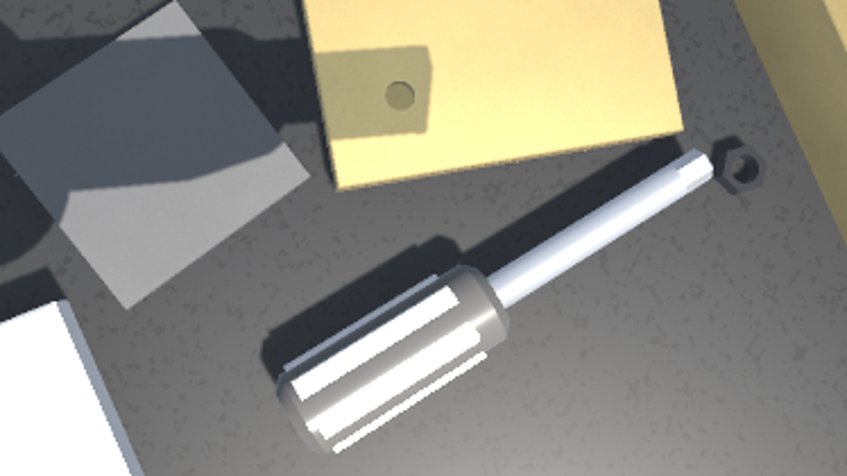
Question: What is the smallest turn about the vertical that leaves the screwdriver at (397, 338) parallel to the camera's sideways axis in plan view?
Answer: 31 deg

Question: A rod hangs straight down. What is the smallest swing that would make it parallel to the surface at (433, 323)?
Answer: 83 deg

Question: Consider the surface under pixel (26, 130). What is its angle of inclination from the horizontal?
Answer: 0 deg

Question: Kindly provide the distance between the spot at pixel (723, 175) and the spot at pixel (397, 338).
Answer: 11 cm

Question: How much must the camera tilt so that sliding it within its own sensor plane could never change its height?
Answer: 8 deg

